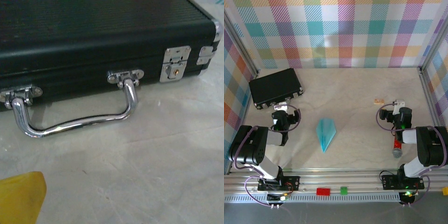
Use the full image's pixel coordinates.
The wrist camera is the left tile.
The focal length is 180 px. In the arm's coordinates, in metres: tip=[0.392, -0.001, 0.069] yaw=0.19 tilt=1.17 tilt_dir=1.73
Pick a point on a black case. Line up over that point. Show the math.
Black case: pixel (82, 36)
Spot straight below the gripper: (132, 208)
Error right in the image ≈ -0.045 m
Error up in the image ≈ 0.111 m
Image right, in the arm's axes = (cos(yaw), sin(yaw)) = (cos(0.19), sin(0.19)) = (0.982, 0.189)
Image up, in the arm's axes = (-sin(yaw), cos(yaw)) = (-0.189, 0.982)
Move = error right × image right + error up × image up = -0.045 × (0.982, 0.189) + 0.111 × (-0.189, 0.982) = (-0.065, 0.100) m
New position = tip + move = (0.392, -0.001) + (-0.065, 0.100) = (0.327, 0.099) m
Distance to move = √((-0.065)² + 0.100²) = 0.119 m
Already lined up (within 0.02 m)? 0.119 ≥ 0.02, so no
